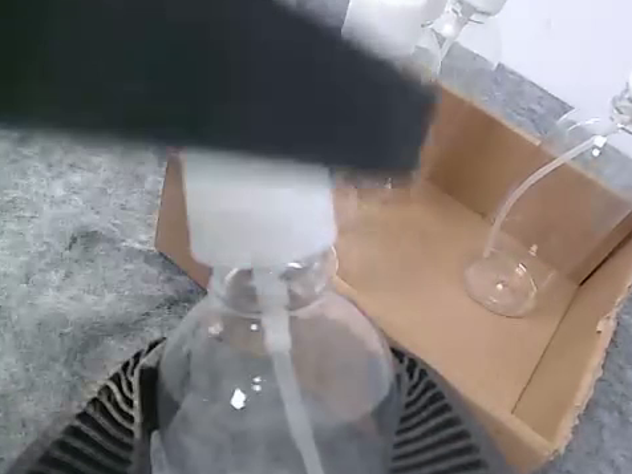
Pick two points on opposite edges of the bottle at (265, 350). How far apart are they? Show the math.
Real size ≈ 4.4 cm
Opposite edges: (165, 350), (388, 350)
Size in pixels = 388 - 165 = 223 px
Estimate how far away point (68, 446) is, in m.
0.095
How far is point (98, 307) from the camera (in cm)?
22.7
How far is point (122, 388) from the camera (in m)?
0.114
